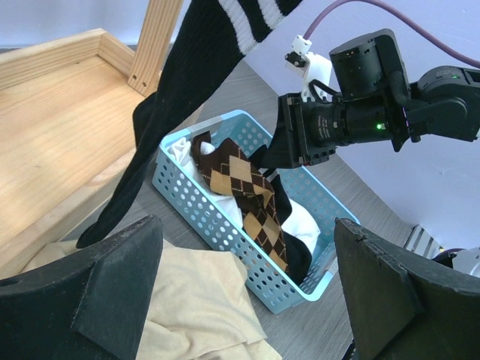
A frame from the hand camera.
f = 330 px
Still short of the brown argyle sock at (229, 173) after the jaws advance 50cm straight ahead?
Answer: no
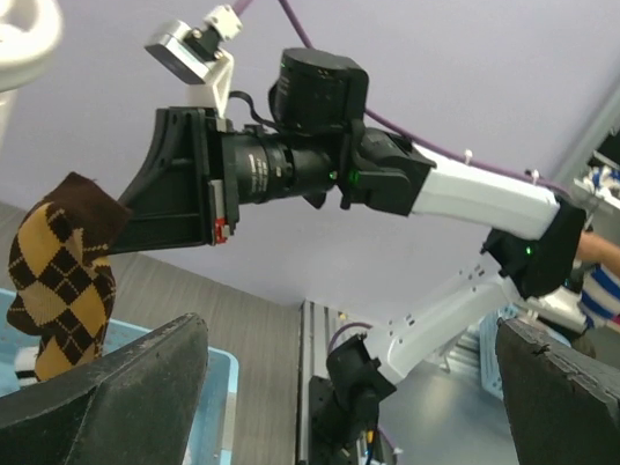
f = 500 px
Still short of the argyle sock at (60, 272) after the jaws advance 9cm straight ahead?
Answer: yes
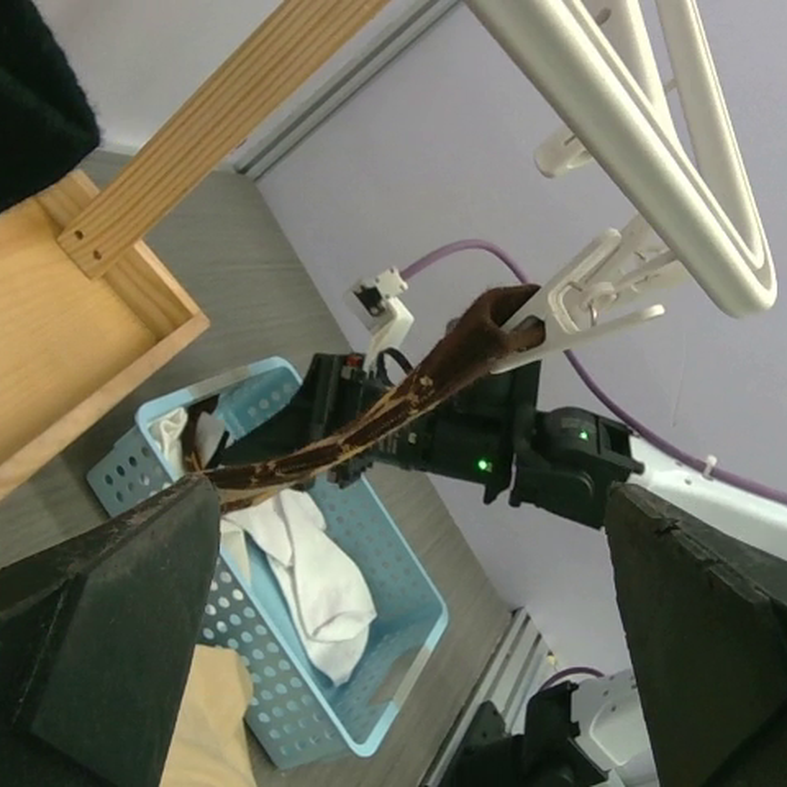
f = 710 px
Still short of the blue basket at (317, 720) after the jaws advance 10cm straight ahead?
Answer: no
